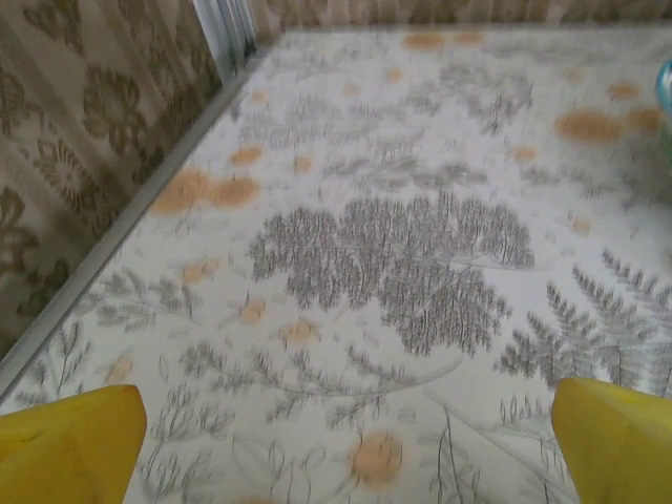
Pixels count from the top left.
How far off is the point at (602,34) from whoever took this picture in mm?
351

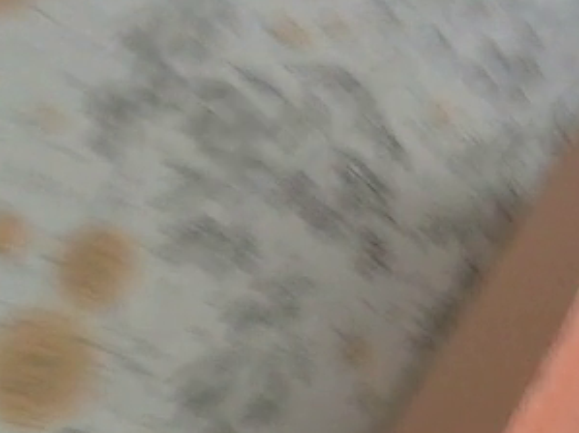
How far off is the point at (80,184) from whoever took this picture in mm?
284

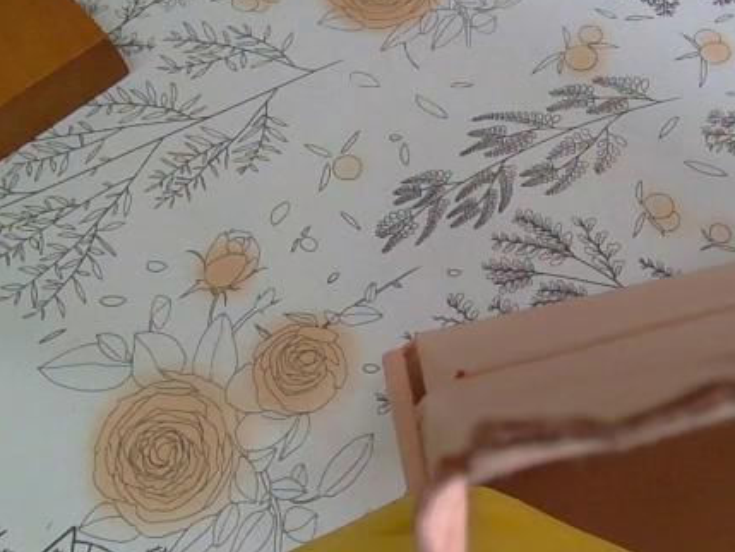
How far off is the point at (165,254) from whoever took this picture in mm?
209

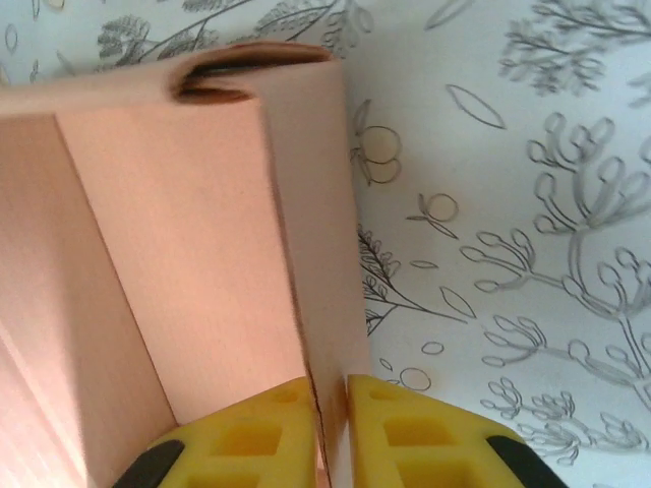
How far off is the point at (494,452) from whoever took this picture in mm?
58

